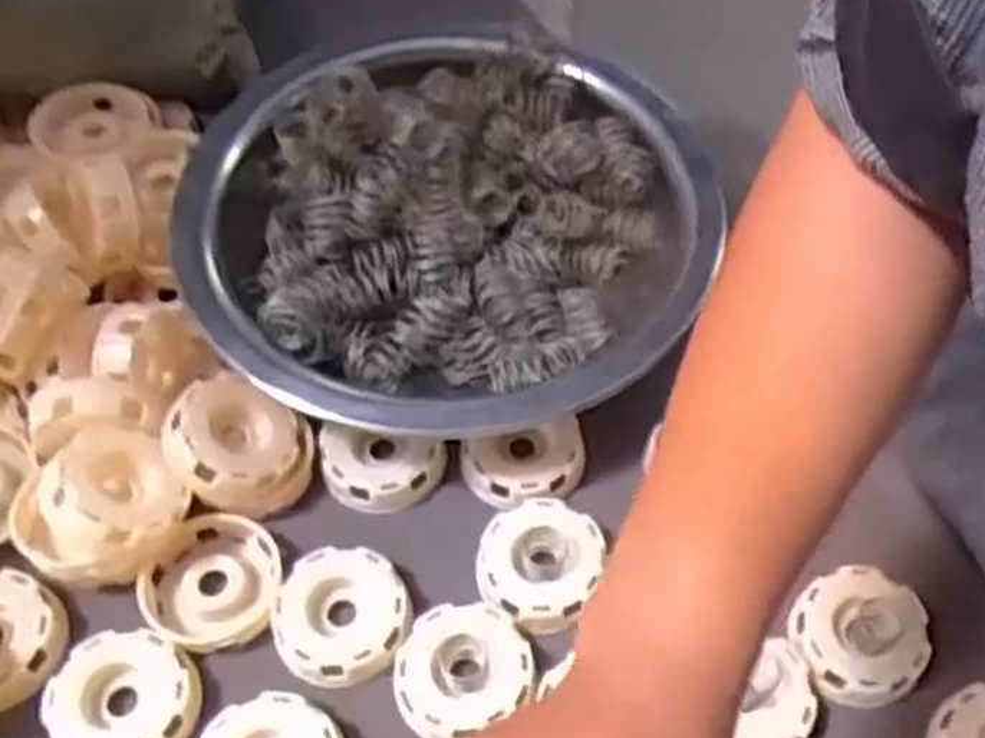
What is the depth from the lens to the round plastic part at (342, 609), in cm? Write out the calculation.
Opposite edges: (332, 546), (332, 689)
True span parallel to the image plane ≈ 7.1 cm
Apparent span = 689 − 546 = 143 px
Focal length ≈ 1070 px
Distance = focal length × true span ÷ apparent span = 1070 × 7.1 ÷ 143 = 53.1 cm
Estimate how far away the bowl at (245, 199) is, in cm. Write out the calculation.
Opposite edges: (170, 234), (727, 234)
True span parallel to the image plane ≈ 32.8 cm
Apparent span = 727 − 170 = 557 px
Distance = focal length × true span ÷ apparent span = 1070 × 32.8 ÷ 557 = 63.0 cm
